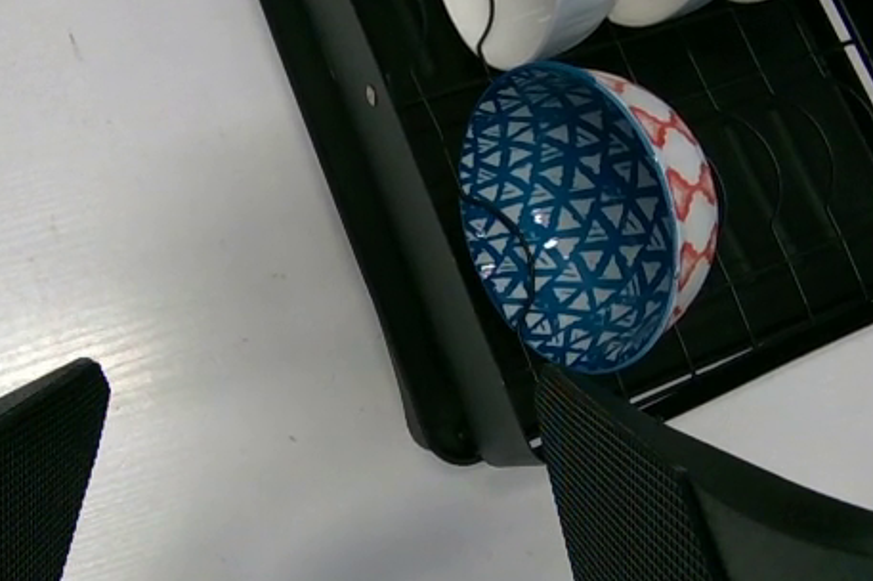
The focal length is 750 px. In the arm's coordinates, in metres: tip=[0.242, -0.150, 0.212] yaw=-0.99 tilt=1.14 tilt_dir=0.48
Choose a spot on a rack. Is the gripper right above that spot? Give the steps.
Rack: at (820, 92)
Where the gripper would land: (249, 432)
Error right in the image: about 0.303 m
Error up in the image: about 0.188 m
Image right, in the arm's axes = (cos(yaw), sin(yaw)) = (cos(-0.99), sin(-0.99)) = (0.549, -0.836)
Image up, in the arm's axes = (-sin(yaw), cos(yaw)) = (0.836, 0.549)
Move = error right * image right + error up * image up = 0.303 * (0.549, -0.836) + 0.188 * (0.836, 0.549) = (0.324, -0.150) m
Target = tip + move = (0.242, -0.150) + (0.324, -0.150) = (0.566, -0.300) m
Length of the move = sqrt(0.324^2 + (-0.150)^2) = 0.357 m
Lined up (within 0.02 m)? 0.357 >= 0.02, so no
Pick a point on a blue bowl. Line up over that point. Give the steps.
Blue bowl: at (570, 230)
Where the gripper would land: (249, 432)
Error right in the image: about 0.130 m
Error up in the image: about 0.086 m
Image right, in the arm's axes = (cos(yaw), sin(yaw)) = (cos(-0.99), sin(-0.99)) = (0.549, -0.836)
Image up, in the arm's axes = (-sin(yaw), cos(yaw)) = (0.836, 0.549)
Move = error right * image right + error up * image up = 0.130 * (0.549, -0.836) + 0.086 * (0.836, 0.549) = (0.143, -0.061) m
Target = tip + move = (0.242, -0.150) + (0.143, -0.061) = (0.385, -0.211) m
Length of the move = sqrt(0.143^2 + (-0.061)^2) = 0.155 m
Lined up before the move (within 0.02 m)? 0.155 >= 0.02, so no
